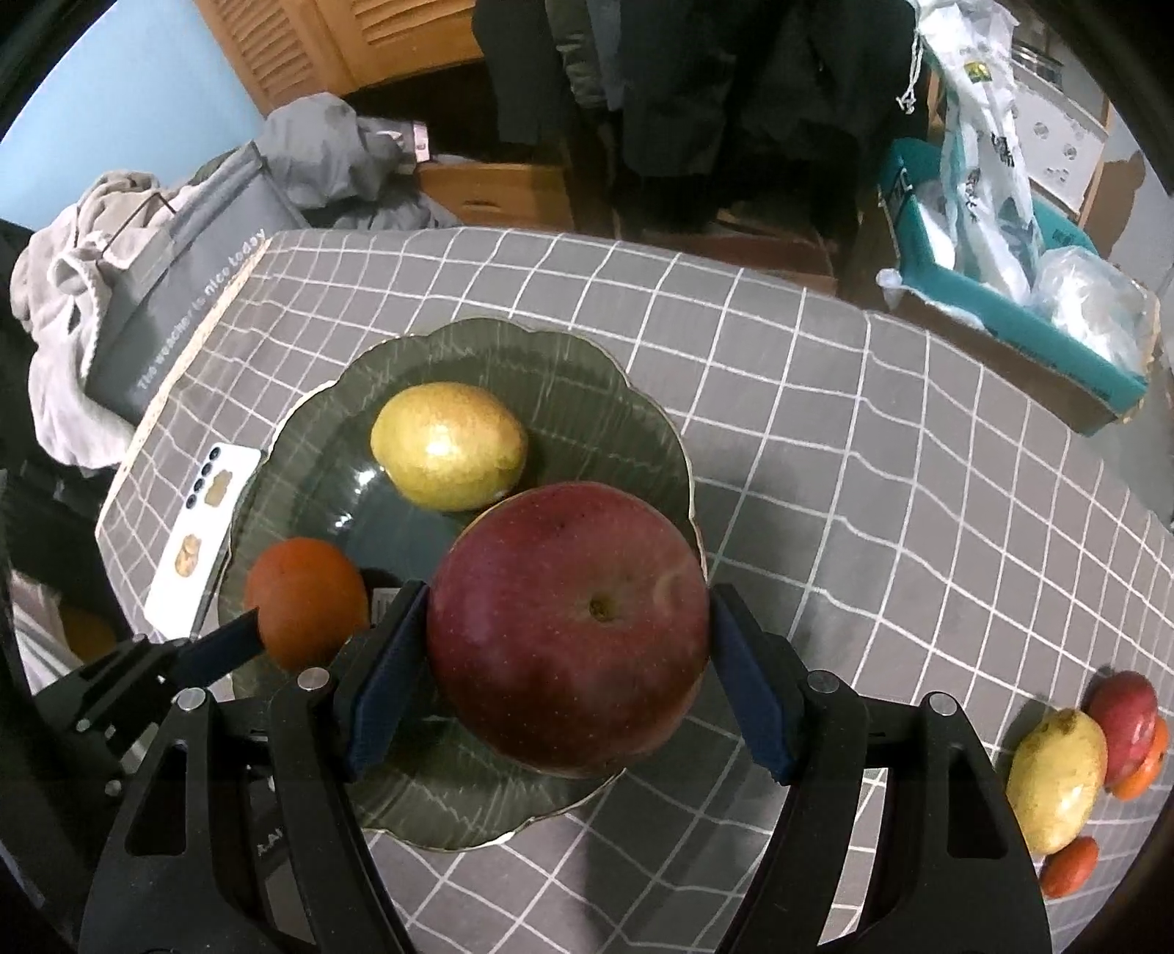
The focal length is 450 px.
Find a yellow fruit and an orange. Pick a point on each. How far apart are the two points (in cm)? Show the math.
Yellow fruit: at (446, 442), depth: about 19.4 cm
Orange: at (303, 584), depth: about 18.1 cm
Gap in the image plane: about 9.6 cm
Depth gap = 19.4 - 18.1 = 1.3 cm
Distance = sqrt(gap in the image plane^2 + depth gap^2) = sqrt(9.6^2 + 1.3^2) = 9.7 cm
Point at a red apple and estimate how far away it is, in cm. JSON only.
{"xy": [569, 607], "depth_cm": 8.6}
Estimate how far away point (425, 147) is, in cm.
67.9
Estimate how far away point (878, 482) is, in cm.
17.0
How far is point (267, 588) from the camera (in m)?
0.173
